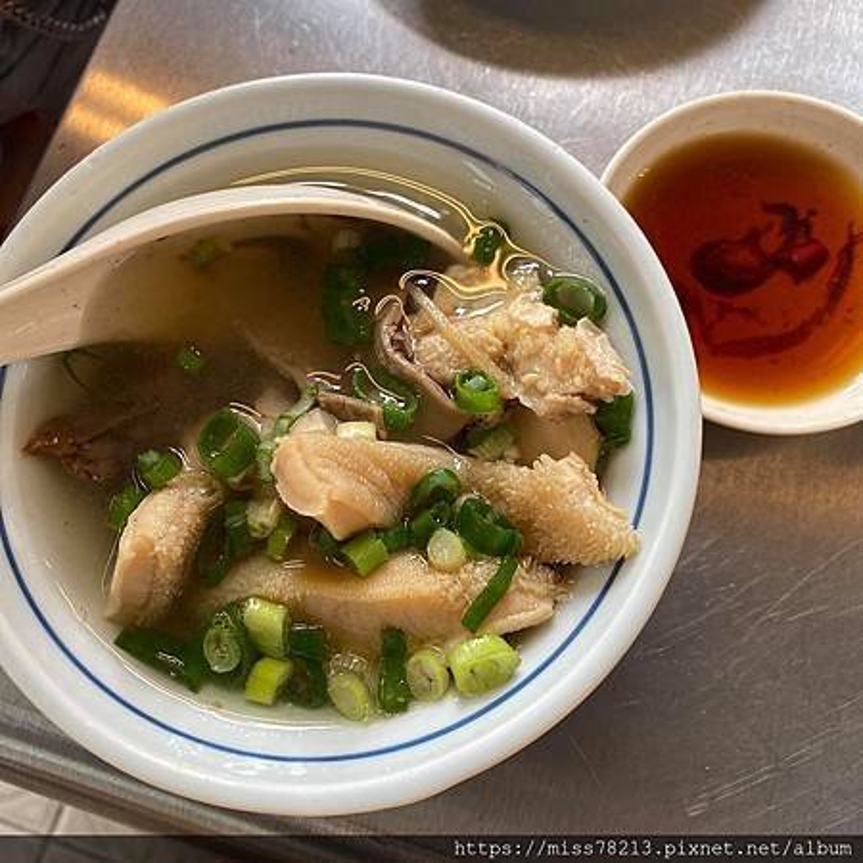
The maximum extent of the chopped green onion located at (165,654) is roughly 2 cm.
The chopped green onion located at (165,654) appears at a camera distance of 33 cm.
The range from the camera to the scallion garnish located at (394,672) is 33 cm.
